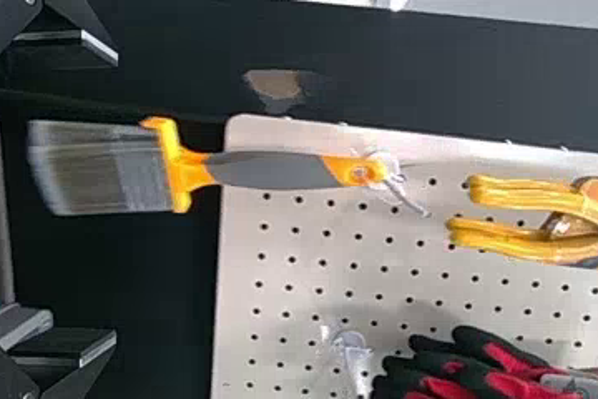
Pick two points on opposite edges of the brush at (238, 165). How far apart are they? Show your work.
Physical span ≈ 21.5 cm
Edges: (34, 168), (383, 163)
Span in the image = √((383 − 34)² + (168 − 163)²) = 349 px
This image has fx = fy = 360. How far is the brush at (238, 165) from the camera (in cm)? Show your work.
Distance = focal length × physical span / span in the image = 360 × 21.5 / 349 = 22.2 cm
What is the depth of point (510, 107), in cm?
33.9
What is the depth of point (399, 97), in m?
0.343
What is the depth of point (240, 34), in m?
0.338
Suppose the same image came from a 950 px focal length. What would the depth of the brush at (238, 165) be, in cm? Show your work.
Distance = focal length × physical span / span in the image = 950 × 21.5 / 349 = 58.5 cm
